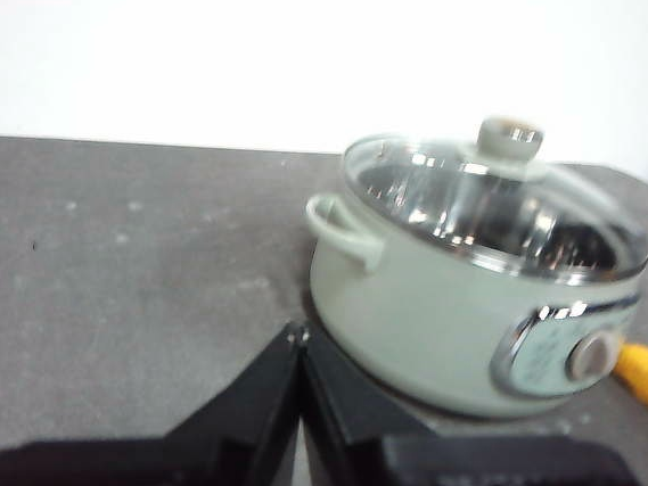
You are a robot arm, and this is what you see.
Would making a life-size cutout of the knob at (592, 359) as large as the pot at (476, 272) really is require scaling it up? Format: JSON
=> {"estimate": "yes"}
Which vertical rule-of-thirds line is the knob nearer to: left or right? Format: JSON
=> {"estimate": "right"}
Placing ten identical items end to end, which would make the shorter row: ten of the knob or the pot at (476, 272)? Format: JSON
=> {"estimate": "the knob"}
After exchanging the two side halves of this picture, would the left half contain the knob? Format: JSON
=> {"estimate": "yes"}
